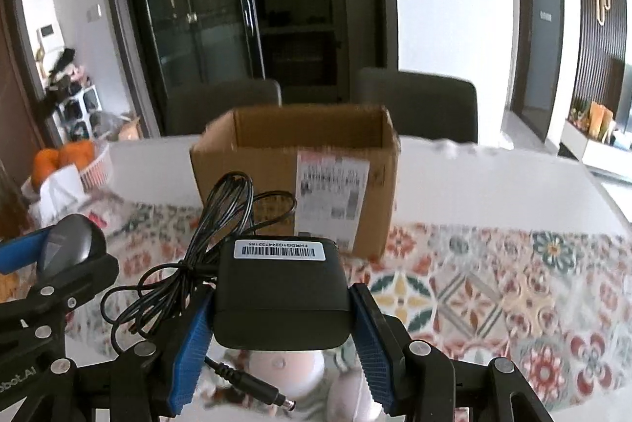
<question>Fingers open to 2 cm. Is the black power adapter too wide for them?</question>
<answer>Yes</answer>
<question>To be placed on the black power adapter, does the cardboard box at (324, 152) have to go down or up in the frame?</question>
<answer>Down</answer>
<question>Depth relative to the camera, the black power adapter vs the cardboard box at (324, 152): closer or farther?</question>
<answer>Closer</answer>
